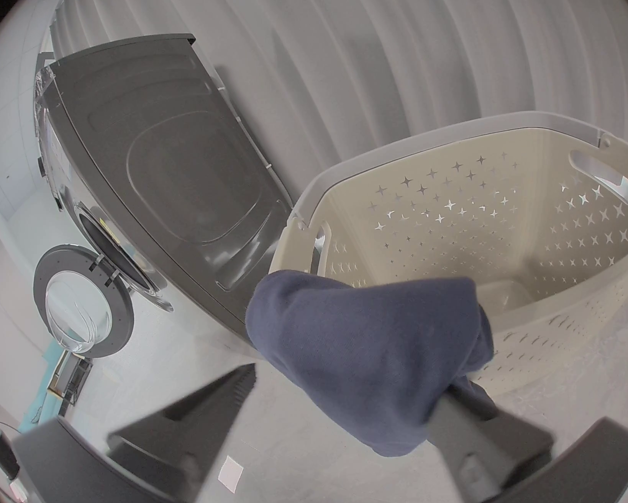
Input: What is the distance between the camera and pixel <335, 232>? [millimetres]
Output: 270
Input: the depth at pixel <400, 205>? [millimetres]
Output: 287
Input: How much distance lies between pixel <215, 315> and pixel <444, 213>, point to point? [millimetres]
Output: 443
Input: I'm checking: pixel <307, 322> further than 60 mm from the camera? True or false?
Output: true
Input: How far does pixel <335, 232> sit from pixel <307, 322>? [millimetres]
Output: 199
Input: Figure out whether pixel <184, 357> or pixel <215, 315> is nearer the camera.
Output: pixel <215, 315>
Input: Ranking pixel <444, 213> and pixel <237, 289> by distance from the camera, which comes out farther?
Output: pixel <237, 289>
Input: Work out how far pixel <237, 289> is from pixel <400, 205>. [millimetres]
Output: 346
